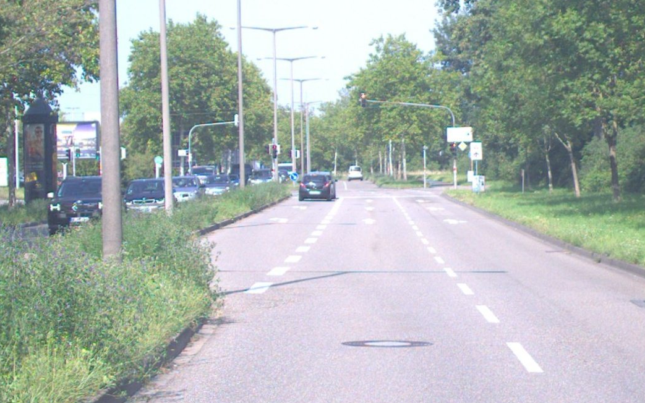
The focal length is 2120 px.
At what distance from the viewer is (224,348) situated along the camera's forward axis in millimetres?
19153

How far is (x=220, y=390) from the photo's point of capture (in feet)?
50.8

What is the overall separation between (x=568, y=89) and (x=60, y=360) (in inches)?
2048

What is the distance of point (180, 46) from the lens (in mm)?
58543

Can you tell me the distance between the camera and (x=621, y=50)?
5939 centimetres

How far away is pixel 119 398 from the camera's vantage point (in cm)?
1353

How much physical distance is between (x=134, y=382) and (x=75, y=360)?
1267 mm

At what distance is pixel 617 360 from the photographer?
18171mm

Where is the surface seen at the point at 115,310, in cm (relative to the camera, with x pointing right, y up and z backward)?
(-137, -72, -1415)

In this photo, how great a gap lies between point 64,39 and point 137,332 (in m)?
60.2

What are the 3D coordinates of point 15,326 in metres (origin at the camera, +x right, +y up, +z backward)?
(-1.90, -0.77, -13.23)

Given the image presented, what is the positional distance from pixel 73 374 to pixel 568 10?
48.5 m

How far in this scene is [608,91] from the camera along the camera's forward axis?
6038 cm

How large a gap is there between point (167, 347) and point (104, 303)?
1.76m

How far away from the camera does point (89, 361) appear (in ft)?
45.0

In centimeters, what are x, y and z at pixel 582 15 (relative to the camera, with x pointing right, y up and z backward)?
(735, 523, -5985)

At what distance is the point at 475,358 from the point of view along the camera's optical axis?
1826 cm
